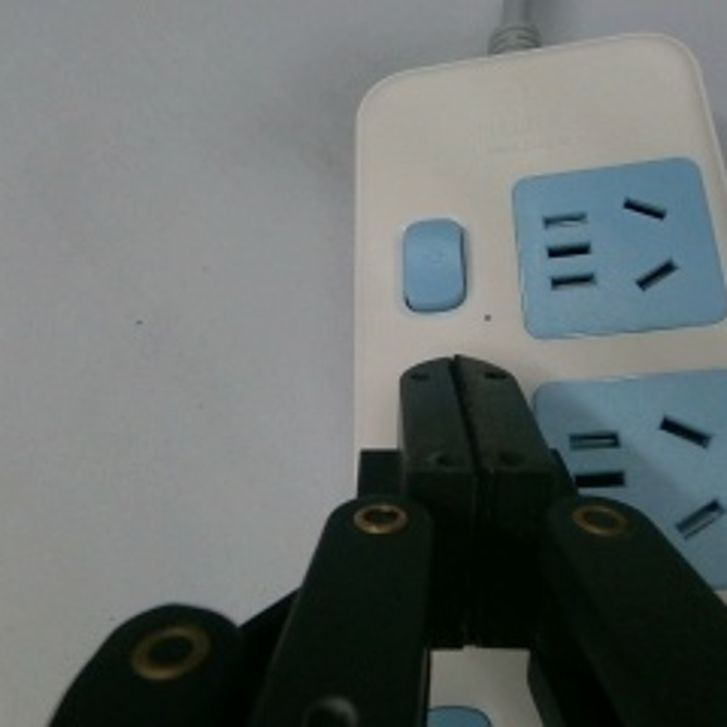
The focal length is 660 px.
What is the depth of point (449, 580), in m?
0.08
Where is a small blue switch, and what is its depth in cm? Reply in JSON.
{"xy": [434, 234], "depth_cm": 12.4}
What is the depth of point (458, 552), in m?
0.07
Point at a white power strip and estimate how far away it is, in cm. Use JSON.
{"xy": [552, 255], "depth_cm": 12.0}
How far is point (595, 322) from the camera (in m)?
0.11
